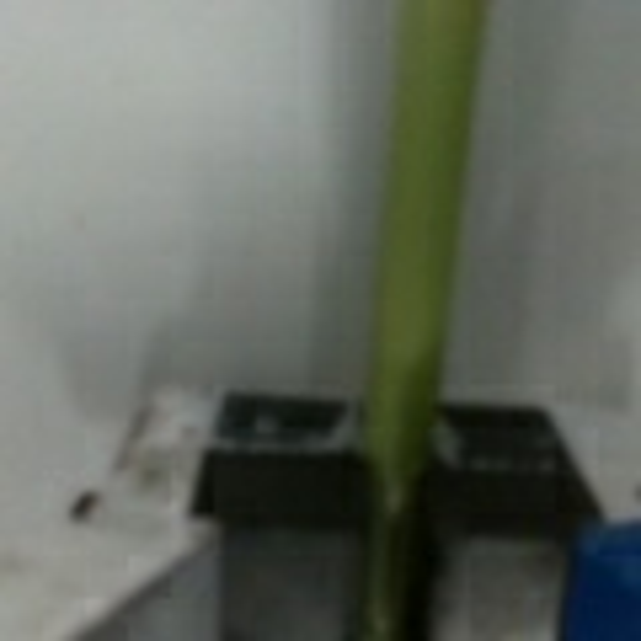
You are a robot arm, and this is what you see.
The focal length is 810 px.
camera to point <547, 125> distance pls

11 cm

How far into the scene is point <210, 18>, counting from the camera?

10 cm

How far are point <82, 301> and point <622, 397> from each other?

8 cm

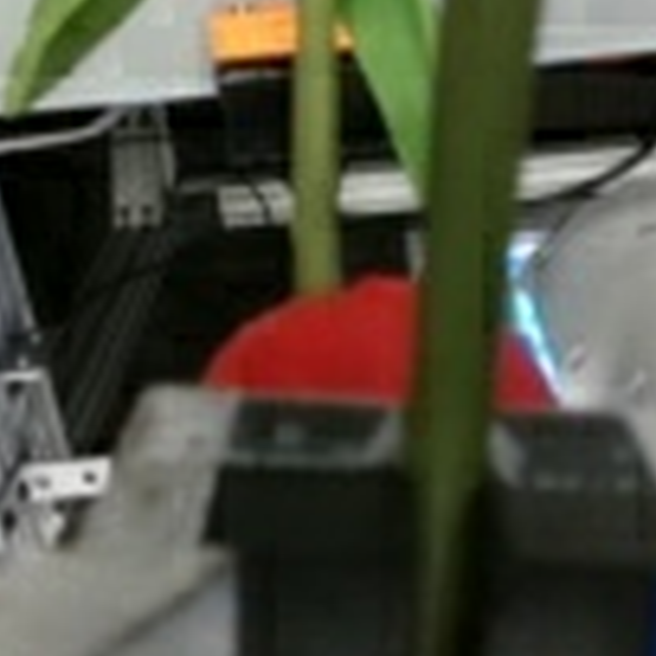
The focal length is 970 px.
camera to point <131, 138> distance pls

114 cm

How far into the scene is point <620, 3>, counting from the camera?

33 cm

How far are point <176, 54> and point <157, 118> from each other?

88 cm

